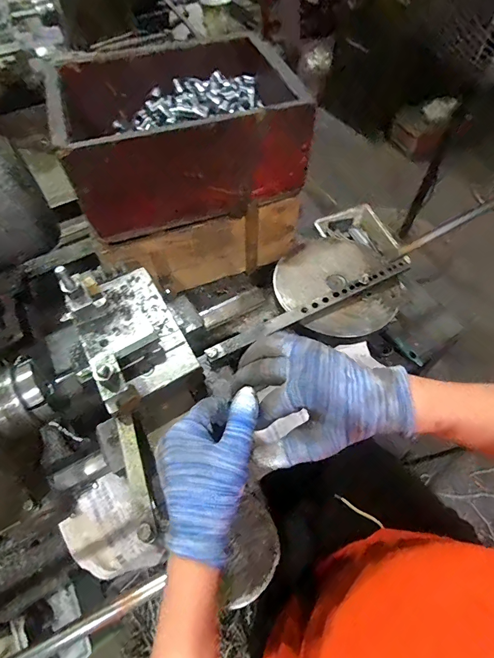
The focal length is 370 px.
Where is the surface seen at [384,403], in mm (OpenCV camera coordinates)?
(110, 60, 293)

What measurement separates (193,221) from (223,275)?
16.5cm

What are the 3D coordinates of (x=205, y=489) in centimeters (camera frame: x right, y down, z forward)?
(-3.0, 11.6, 26.7)

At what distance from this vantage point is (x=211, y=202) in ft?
1.913

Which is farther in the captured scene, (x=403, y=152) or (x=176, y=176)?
(x=403, y=152)

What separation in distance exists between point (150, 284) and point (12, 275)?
0.322m

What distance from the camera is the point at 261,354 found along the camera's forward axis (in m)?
0.322

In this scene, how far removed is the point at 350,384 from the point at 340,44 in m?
2.762

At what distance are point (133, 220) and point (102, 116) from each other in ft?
0.718

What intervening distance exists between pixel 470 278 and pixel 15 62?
177.0 centimetres

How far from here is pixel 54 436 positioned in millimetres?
490

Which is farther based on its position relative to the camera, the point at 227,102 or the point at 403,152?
the point at 403,152

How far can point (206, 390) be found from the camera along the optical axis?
483mm

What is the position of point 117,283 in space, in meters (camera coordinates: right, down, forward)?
(-0.175, -0.062, 0.498)

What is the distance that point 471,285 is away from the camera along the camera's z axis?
5.369 feet

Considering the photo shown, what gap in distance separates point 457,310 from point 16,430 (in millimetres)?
1787

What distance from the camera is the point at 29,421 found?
1.233 ft

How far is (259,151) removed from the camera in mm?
532

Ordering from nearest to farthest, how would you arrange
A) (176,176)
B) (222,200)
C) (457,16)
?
(176,176) → (222,200) → (457,16)

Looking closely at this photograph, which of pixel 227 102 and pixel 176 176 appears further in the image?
pixel 227 102

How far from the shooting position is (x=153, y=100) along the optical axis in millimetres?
611

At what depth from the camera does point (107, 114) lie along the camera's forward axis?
24.62 inches

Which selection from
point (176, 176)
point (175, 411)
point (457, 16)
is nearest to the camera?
point (175, 411)
